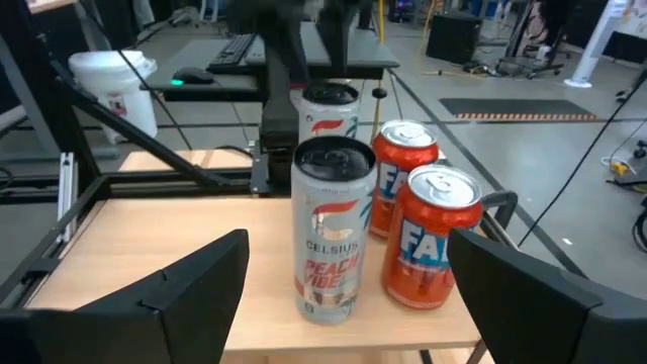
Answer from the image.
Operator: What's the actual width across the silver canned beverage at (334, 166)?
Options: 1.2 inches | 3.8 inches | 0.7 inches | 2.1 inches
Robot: 2.1 inches
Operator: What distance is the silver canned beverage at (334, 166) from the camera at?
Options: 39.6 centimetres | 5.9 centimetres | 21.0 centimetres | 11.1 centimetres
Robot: 21.0 centimetres
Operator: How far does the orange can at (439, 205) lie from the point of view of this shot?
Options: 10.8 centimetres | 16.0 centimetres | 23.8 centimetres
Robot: 23.8 centimetres
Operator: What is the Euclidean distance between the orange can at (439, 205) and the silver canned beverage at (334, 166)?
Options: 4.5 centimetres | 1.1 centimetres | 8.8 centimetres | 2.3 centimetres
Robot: 8.8 centimetres
